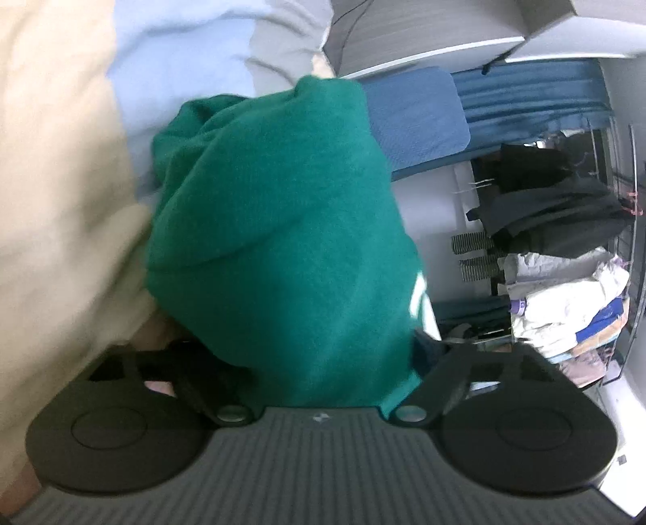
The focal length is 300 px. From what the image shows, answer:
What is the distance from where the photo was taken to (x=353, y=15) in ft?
3.083

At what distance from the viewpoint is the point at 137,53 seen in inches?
4.96

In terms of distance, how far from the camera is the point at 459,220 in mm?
2207

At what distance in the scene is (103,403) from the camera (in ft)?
0.172

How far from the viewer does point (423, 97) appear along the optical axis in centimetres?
105.1

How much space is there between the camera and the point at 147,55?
134 millimetres

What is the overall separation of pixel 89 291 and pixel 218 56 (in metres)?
0.205

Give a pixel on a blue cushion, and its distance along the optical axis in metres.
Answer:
[420, 120], 1.102 metres

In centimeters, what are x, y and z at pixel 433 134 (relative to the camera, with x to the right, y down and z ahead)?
(45.2, -49.0, 111.9)

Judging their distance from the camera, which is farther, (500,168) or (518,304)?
(500,168)

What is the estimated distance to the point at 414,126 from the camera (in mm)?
1117

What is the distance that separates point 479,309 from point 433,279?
1.582 ft

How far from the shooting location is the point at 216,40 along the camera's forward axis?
19.3cm

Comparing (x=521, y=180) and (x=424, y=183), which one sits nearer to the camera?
(x=521, y=180)

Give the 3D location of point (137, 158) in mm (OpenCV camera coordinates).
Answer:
(-90, -47, 123)

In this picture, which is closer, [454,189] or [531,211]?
[531,211]

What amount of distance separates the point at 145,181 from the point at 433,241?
2438 millimetres

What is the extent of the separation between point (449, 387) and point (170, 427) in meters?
0.068
